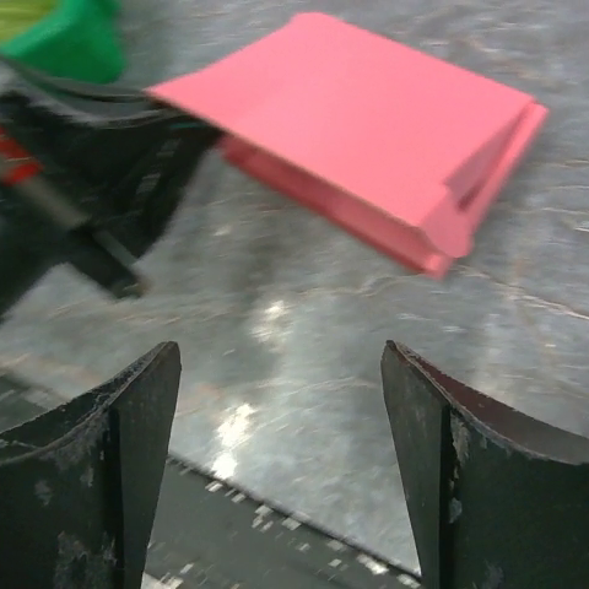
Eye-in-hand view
Counting only the direction the gripper points, the paper box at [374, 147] is ahead of the jaw tips by 2.7 inches.
With the gripper as reference, the paper box sits to the right.
